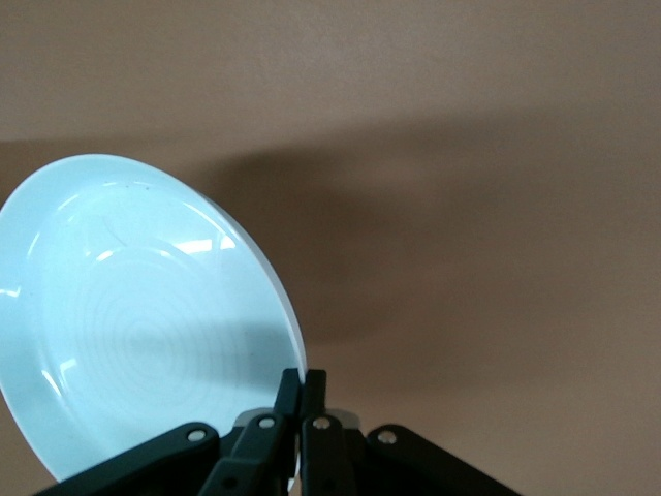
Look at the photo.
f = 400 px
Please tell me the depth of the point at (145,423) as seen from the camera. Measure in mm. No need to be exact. ~208 mm
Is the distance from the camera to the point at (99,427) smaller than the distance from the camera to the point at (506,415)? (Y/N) Y
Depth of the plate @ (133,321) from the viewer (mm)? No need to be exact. ~199 mm
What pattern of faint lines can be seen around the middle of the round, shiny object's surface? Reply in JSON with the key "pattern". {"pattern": "concentric rings"}
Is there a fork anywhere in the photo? No, there isn't one.
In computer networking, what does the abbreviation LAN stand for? Local area network
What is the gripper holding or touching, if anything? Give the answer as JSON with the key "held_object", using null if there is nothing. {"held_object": "plate"}
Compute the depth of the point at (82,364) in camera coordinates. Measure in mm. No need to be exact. ~212 mm
